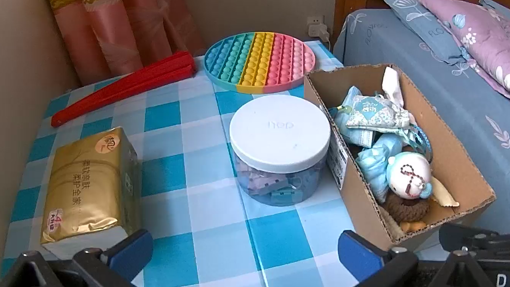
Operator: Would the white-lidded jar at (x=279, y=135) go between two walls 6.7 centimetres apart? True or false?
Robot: False.
